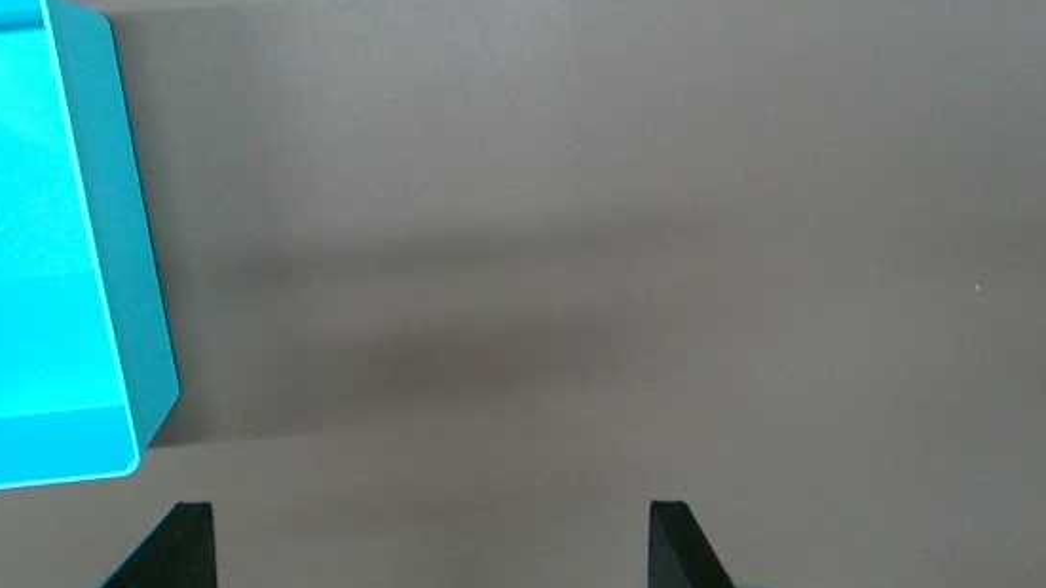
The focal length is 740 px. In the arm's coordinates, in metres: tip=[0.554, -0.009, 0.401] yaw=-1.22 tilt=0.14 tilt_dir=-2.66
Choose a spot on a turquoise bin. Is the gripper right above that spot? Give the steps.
Turquoise bin: pixel (133, 321)
Where the gripper would land: (456, 197)
Offset right in the image ~ -0.225 m
Offset up in the image ~ -0.071 m
Image right, in the arm's axes = (cos(yaw), sin(yaw)) = (cos(-1.22), sin(-1.22)) = (0.344, -0.939)
Image up, in the arm's axes = (-sin(yaw), cos(yaw)) = (0.939, 0.344)
Move = offset right * image right + offset up * image up = -0.225 * (0.344, -0.939) + (-0.071) * (0.939, 0.344) = (-0.144, 0.187) m
Target = tip + move = (0.554, -0.009) + (-0.144, 0.187) = (0.410, 0.178) m
Distance to move = sqrt((-0.144)**2 + 0.187**2) = 0.236 m
Lined up (within 0.02 m)? 0.236 >= 0.02, so no
